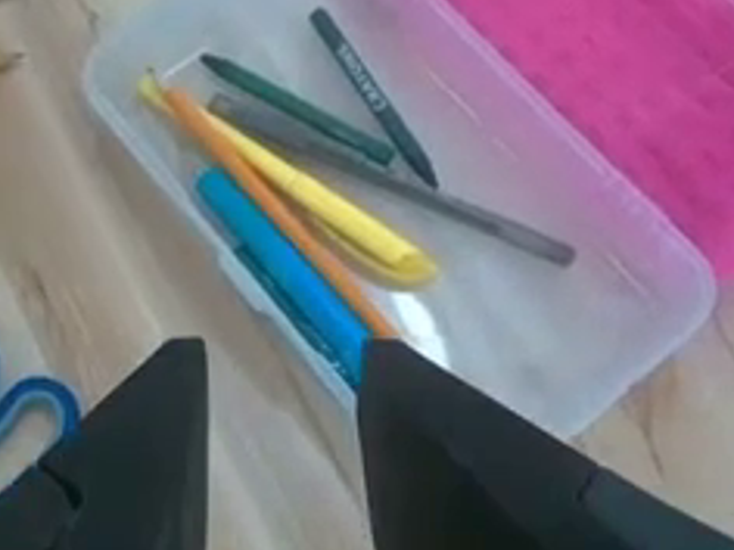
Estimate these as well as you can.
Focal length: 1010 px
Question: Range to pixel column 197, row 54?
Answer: 41 cm

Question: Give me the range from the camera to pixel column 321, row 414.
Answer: 37 cm

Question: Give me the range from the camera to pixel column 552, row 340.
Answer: 39 cm

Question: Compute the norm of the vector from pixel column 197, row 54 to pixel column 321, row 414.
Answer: 15 cm

